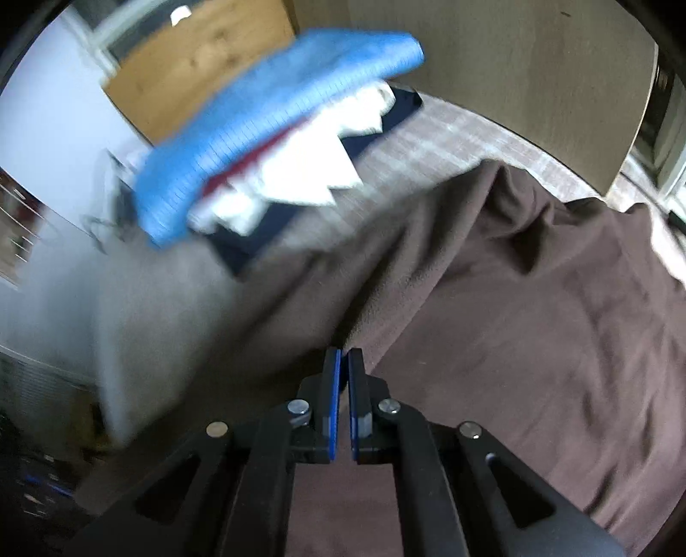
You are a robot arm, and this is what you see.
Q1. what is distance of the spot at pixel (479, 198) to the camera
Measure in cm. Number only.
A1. 14.2

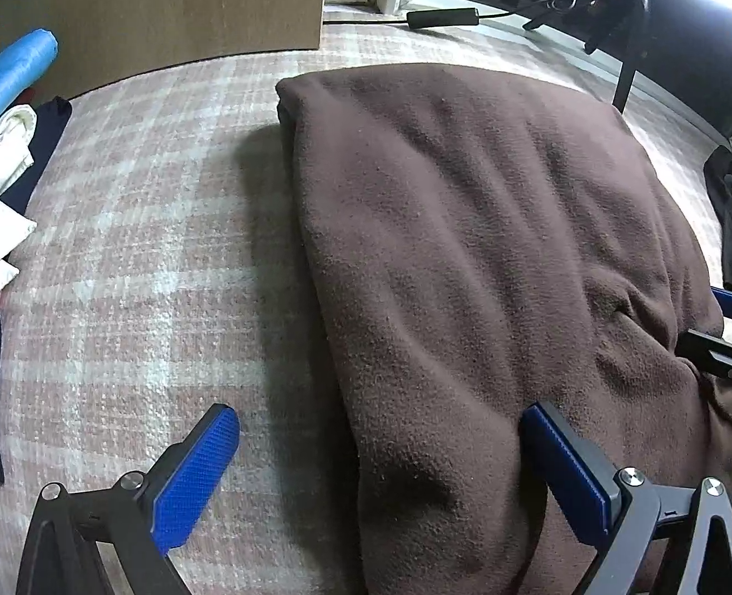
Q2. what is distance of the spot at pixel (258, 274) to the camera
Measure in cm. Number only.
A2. 13.4

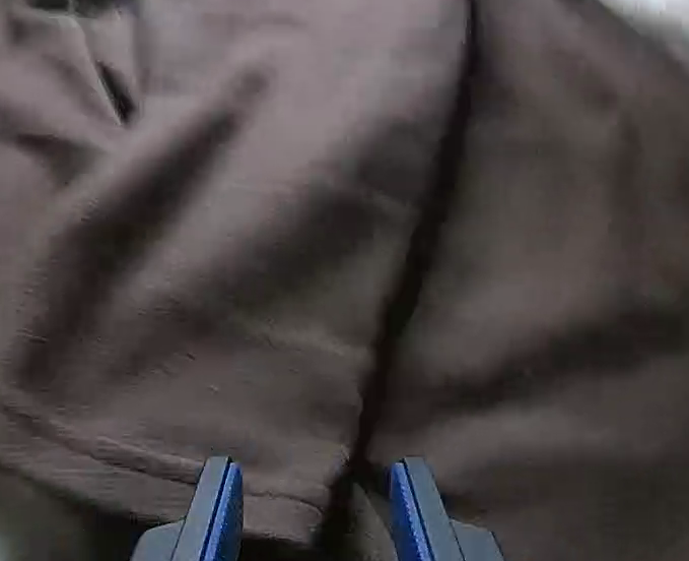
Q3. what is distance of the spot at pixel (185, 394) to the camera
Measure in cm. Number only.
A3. 17.0

